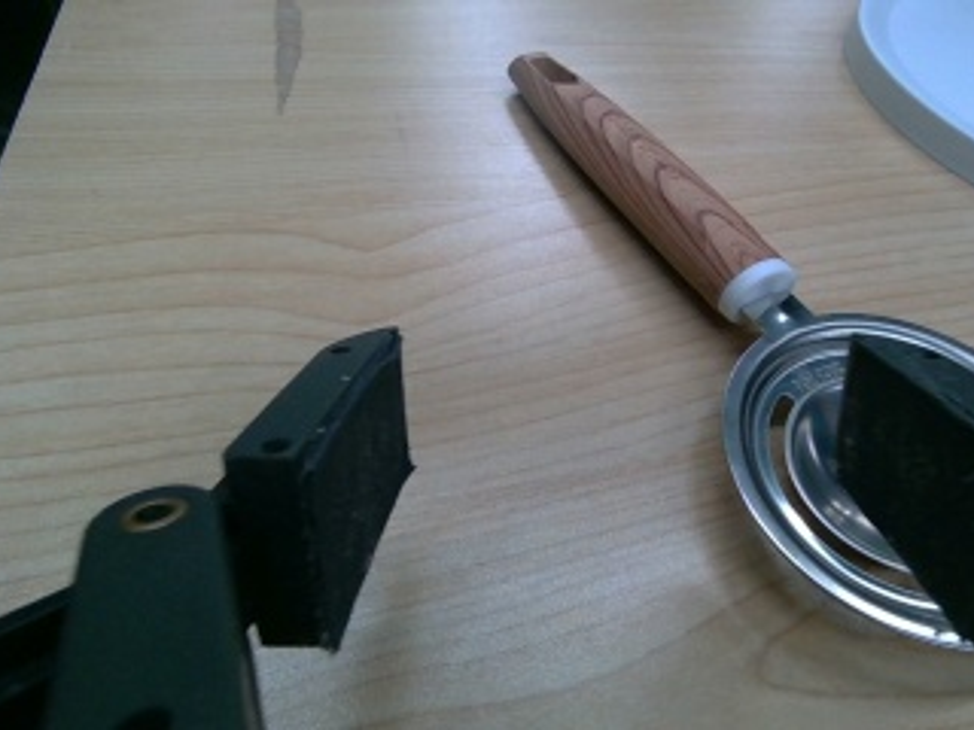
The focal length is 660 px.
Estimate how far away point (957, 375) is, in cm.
8.5
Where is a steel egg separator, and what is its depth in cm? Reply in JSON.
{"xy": [786, 375], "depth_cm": 14.1}
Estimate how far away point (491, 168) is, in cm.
19.3
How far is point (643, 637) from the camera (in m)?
0.12
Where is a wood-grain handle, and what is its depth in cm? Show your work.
Location: (692, 226)
Opposite edges: (620, 208), (672, 156)
Apparent size = sqrt((672 - 620)^2 + (208 - 156)^2) = 74 px
Actual size: about 1.8 cm
Distance from the camera = focal length * actual size / apparent size = 660 * 1.8 / 74 = 16.1 cm
